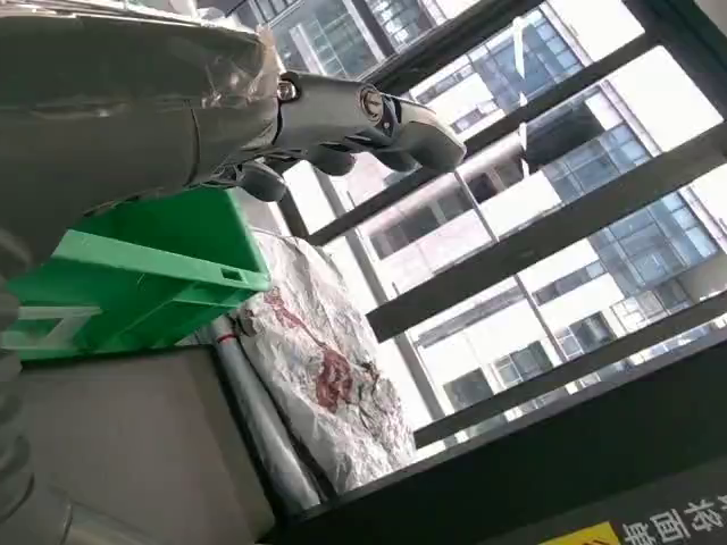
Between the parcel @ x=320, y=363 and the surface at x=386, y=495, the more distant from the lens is the parcel @ x=320, y=363.
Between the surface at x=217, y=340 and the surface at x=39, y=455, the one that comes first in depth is the surface at x=39, y=455.
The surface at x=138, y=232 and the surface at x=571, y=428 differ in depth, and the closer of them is the surface at x=571, y=428.
